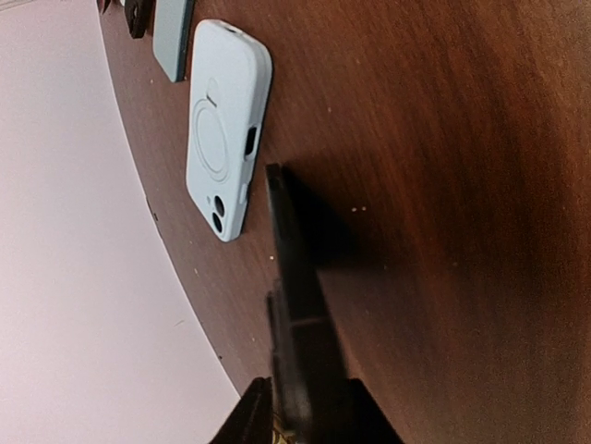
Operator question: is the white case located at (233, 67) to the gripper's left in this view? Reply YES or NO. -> YES.
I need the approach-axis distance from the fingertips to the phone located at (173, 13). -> 17.3 cm.
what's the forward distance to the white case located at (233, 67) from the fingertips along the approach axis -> 10.3 cm.
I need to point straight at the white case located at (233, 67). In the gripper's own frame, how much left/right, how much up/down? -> 3.9 cm left, then 10.5 cm up.
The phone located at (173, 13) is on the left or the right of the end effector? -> Left.
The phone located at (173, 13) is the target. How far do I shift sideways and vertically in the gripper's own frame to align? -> 10.4 cm left, then 16.3 cm up.
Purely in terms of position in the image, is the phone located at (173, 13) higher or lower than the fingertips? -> Higher.
